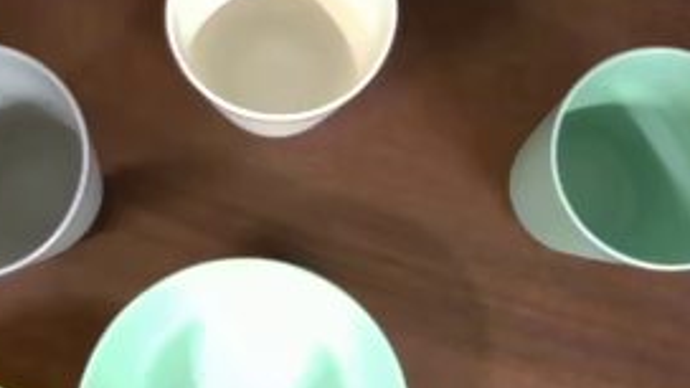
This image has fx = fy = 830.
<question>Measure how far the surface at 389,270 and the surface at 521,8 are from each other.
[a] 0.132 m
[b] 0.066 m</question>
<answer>a</answer>
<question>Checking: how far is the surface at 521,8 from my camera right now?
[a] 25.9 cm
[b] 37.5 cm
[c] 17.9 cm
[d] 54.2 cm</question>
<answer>b</answer>
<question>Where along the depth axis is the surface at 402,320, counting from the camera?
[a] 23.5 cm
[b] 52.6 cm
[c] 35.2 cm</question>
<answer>c</answer>
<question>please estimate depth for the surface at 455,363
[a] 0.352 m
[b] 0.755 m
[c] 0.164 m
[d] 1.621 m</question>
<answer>a</answer>
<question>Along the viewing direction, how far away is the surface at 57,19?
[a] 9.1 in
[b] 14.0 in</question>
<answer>b</answer>
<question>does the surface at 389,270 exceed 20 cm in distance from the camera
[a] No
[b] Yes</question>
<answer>b</answer>
